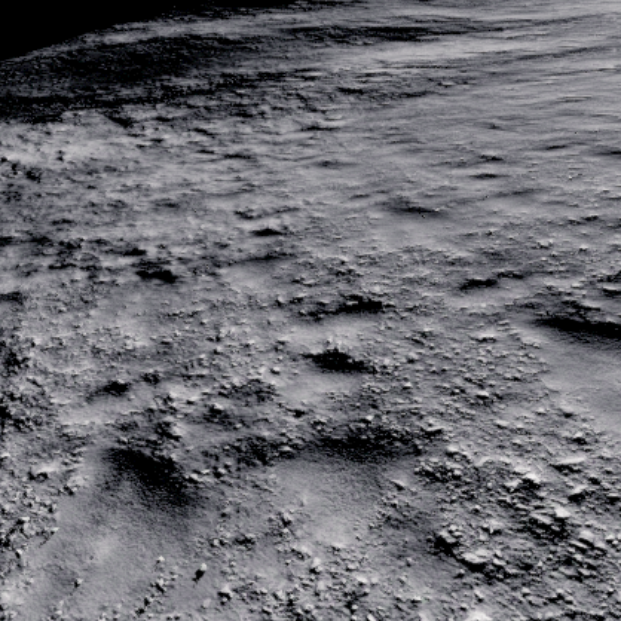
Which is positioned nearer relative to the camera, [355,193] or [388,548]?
[388,548]

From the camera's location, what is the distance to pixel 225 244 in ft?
26.3

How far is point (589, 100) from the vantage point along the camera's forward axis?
502 inches

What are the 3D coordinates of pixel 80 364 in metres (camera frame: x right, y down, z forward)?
(-2.58, 0.63, 5.42)

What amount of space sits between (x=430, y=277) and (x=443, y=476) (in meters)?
3.04

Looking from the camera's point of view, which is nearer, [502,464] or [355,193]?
[502,464]

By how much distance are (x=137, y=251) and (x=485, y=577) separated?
755cm

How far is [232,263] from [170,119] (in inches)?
675

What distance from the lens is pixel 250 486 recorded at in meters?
3.42

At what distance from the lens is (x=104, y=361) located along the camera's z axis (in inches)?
212

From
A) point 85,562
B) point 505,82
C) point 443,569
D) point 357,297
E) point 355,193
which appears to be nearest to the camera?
point 443,569

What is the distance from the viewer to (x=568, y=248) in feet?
18.9

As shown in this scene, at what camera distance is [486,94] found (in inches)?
635

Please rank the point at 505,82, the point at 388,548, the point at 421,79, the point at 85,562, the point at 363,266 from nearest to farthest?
the point at 388,548 → the point at 85,562 → the point at 363,266 → the point at 505,82 → the point at 421,79

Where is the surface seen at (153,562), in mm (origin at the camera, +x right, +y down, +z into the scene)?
(-1022, 1656, 3016)

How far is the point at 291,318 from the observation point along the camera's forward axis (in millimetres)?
5476

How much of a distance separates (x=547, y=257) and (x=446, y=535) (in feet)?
13.2

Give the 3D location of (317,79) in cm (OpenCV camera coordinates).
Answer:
(40, -1137, 2471)

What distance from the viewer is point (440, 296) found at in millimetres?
5317

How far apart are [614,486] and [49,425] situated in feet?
15.4

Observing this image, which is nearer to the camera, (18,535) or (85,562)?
(85,562)

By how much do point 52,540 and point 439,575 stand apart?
2.69 m

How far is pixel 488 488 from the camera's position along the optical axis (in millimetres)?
3036
